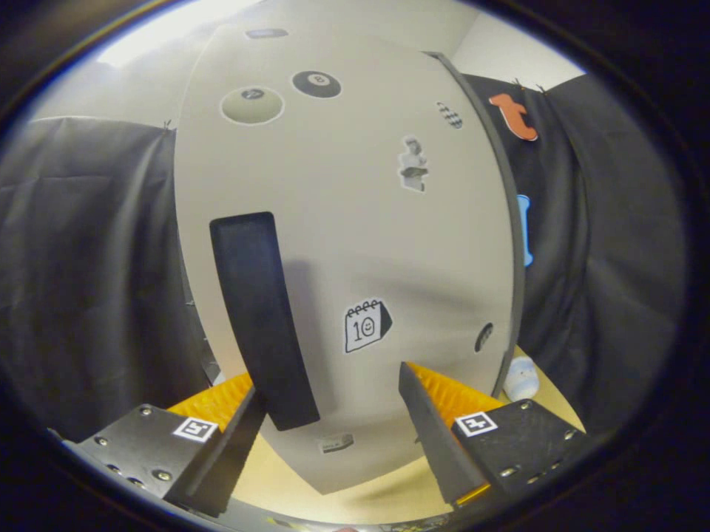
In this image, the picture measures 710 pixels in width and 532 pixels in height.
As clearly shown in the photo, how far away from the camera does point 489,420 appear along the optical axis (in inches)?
2.56

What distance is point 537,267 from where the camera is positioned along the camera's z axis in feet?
2.601

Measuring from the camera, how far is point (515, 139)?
0.681 m

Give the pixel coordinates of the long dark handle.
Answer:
[262,318]

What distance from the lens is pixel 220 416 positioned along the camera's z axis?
7.5cm

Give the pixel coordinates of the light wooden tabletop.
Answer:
(295, 488)

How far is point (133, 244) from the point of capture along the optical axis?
440mm

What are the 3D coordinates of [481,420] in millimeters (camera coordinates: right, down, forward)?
(52, 69, 67)

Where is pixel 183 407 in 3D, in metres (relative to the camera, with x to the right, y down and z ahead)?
(-0.080, 0.076, 0.073)

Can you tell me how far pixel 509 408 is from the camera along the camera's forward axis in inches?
2.71

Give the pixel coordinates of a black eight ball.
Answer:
(316,83)

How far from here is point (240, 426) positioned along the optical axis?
0.243 feet

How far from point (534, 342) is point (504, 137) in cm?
103.2

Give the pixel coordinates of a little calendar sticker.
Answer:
[367,325]

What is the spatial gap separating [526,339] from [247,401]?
1.194m

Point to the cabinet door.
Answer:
(347,244)

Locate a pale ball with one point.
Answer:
(252, 105)

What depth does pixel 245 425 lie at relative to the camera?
0.257 ft
